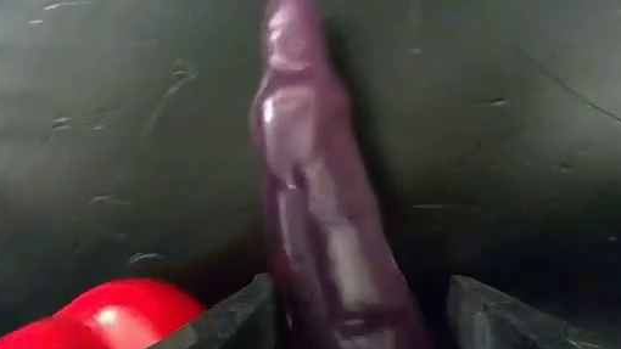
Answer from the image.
Q: With only leftward moves allowed in the camera's view, which of the purple eggplant at (331, 243) or the red pepper at (94, 322) should be moved to close the gap between them?
A: the purple eggplant B: the red pepper
A: A
Q: If the red pepper at (94, 322) were pushed directly away from the purple eggplant at (331, 243), would it move to the right or left in the image?
A: right B: left
A: B
Q: In a top-to-bottom list of what's in the photo, would the red pepper at (94, 322) be placed after the purple eggplant at (331, 243)?
A: no B: yes
A: B
